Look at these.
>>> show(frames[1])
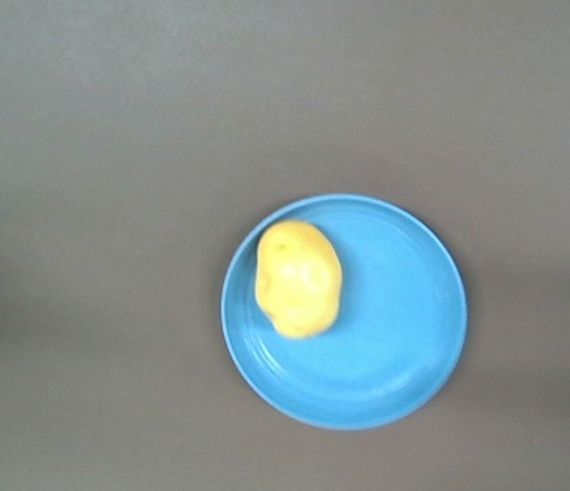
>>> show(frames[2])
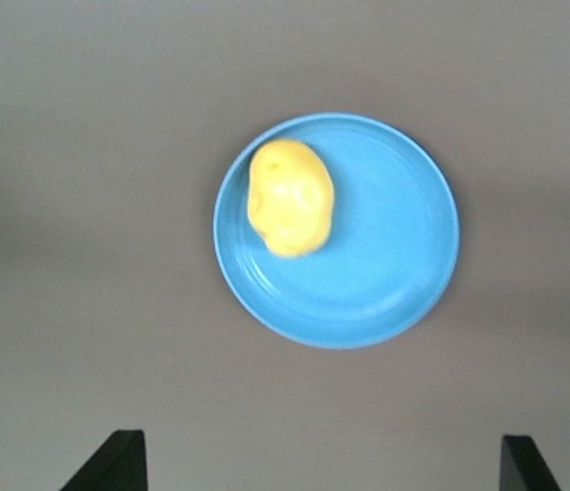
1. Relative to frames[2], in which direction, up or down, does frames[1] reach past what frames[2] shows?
up
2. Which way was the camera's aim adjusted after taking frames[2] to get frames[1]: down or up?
up
